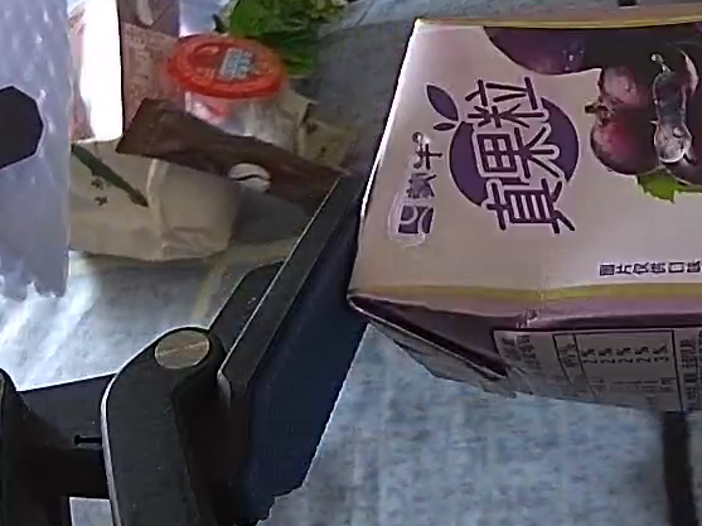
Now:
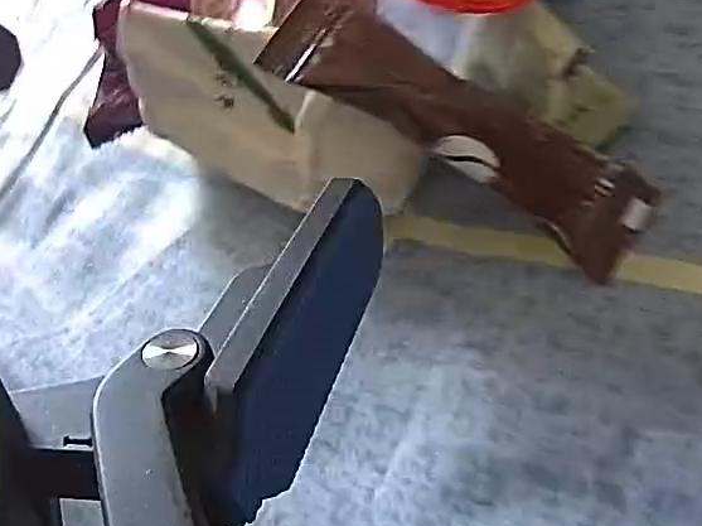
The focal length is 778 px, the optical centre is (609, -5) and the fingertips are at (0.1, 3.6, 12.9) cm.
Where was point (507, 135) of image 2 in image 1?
[274, 162]
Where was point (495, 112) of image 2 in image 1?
[267, 153]
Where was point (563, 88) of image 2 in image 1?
[307, 134]
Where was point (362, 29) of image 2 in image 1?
[178, 120]
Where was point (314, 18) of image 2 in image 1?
[147, 118]
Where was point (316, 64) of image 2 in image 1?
[154, 142]
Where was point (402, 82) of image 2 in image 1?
[208, 143]
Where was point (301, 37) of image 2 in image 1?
[141, 131]
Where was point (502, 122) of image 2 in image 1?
[270, 157]
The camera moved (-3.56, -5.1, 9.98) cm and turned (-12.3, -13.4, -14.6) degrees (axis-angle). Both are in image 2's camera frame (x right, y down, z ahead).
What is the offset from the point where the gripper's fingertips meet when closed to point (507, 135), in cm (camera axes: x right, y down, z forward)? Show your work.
In image 1: (274, 162)
Lens distortion: noticeable, but triangulation still works here
With the camera's turn undone = (274, 162) rotated by (12.3, 13.4, 14.6) degrees = (467, -72)
Parallax in y = -72 − 135 = -207 px
Pixels from centre = -72 − (-5) = -67 px
Depth = (focal length × move down − pixels from centre × move ahead) / parallax = (778 × (-5.1) − (-67) × 9.98) / (-207) = (-3967.8 − (-668.66)) / (-207) = -3299.14 / (-207) = 15.9 cm
Right of the camera = (x − centre x) × depth / focal length = (507 − 609) × 15.9 / 778 = -2.1 cm
Down from the camera = (y − centre y) × depth / focal length = (135 − (-5)) × 15.9 / 778 = 2.9 cm
From the fingertips = (right, down, depth) − fingertips = (-2.1, 2.9, 15.9) − (0.1, 3.6, 12.9) = (-2.2, -0.7, 3.0) cm
Between the fingers? no
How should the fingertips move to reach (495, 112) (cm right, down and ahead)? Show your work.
In image 1: (267, 153)
Lens distortion: noticeable, but triangulation still works here
With the camera's turn undone = (267, 153) rotated by (12.3, 13.4, 14.6) degrees = (463, -82)
Parallax in y = -82 − 112 = -194 px
Pixels from centre = -82 − (-5) = -77 px
Depth = (focal length × move down − pixels from centre × move ahead) / parallax = (778 × (-5.1) − (-77) × 9.98) / (-194) = (-3967.8 − (-768.46)) / (-194) = -3199.34 / (-194) = 16.5 cm
Right of the camera = (x − centre x) × depth / focal length = (495 − 609) × 16.5 / 778 = -2.4 cm
Down from the camera = (y − centre y) × depth / focal length = (112 − (-5)) × 16.5 / 778 = 2.5 cm
From the fingertips = (right, down, depth) − fingertips = (-2.4, 2.5, 16.5) − (0.1, 3.6, 12.9) = (-2.5, -1.1, 3.6) cm
Between the fingers? no
